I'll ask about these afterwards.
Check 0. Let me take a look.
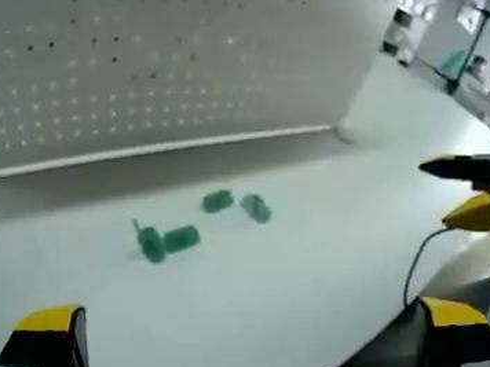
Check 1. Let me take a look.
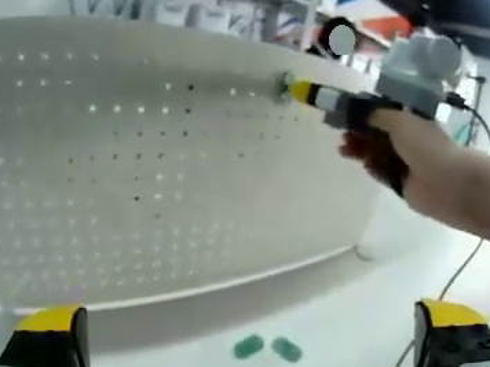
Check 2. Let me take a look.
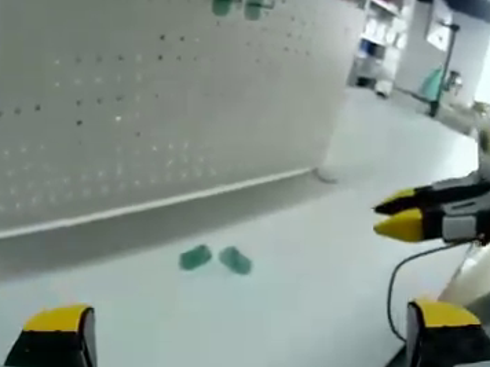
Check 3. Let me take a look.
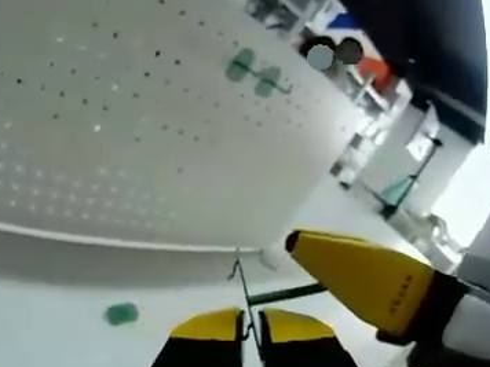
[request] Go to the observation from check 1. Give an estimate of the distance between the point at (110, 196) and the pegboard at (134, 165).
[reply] ~44 mm
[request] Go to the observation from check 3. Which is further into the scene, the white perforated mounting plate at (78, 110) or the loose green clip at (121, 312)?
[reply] The loose green clip, by depth.
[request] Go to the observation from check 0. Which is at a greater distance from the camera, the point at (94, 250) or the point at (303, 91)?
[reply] The point at (303, 91) lies farther out.
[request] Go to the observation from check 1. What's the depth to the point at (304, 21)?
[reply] It's roughly 2521 mm from the lens.
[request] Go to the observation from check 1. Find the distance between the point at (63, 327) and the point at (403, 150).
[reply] Close to 244 mm.
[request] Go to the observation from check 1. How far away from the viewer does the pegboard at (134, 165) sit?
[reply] 302 mm, roughly.
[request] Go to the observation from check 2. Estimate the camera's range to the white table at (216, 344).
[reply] Its depth is about 275 mm.
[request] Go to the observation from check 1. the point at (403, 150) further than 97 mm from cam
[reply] yes
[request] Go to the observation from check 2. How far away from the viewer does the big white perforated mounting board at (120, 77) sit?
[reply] Estimated at 312 mm.
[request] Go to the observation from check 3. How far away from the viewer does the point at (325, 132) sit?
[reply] Roughly 511 mm from the viewpoint.
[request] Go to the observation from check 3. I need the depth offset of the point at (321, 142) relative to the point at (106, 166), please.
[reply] The point at (321, 142) is farther by 194 mm.
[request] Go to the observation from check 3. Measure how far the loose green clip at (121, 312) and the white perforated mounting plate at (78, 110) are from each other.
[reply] Best guess: 239 mm.
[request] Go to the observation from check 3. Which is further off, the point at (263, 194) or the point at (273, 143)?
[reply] The point at (263, 194), by depth.
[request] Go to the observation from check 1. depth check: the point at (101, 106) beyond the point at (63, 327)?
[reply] yes
